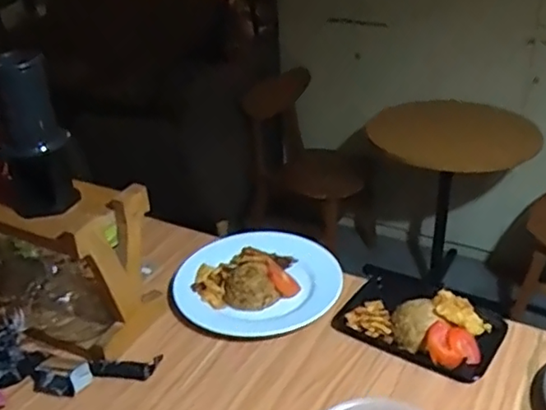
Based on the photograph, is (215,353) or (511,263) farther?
(511,263)

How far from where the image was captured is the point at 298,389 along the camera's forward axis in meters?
0.762

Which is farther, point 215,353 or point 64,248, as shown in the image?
point 215,353

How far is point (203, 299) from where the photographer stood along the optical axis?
2.975 feet

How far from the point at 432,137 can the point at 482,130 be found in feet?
0.538

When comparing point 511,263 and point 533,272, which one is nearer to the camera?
point 533,272

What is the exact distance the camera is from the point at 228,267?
98.3cm

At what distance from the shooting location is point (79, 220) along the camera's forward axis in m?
0.756

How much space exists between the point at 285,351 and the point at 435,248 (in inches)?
74.70

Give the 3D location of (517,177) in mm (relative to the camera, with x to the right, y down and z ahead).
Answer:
(995, -112, 2446)

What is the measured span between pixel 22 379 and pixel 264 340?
1.058ft

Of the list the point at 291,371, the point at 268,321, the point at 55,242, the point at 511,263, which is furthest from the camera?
the point at 511,263

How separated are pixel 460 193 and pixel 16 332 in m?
1.951

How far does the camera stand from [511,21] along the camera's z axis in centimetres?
218.2

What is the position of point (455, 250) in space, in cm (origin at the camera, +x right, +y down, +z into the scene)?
(81.3, 20.4, 268.8)

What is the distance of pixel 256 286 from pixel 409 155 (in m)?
1.345

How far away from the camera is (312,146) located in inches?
109.85

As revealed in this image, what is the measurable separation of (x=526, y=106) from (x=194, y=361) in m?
1.886

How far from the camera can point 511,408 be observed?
2.367ft

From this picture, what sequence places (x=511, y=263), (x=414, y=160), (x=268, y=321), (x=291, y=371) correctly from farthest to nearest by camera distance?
(x=511, y=263) → (x=414, y=160) → (x=268, y=321) → (x=291, y=371)

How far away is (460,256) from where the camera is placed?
2706 millimetres

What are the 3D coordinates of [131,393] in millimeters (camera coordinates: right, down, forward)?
(-180, 239, 768)

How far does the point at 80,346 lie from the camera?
2.667 feet
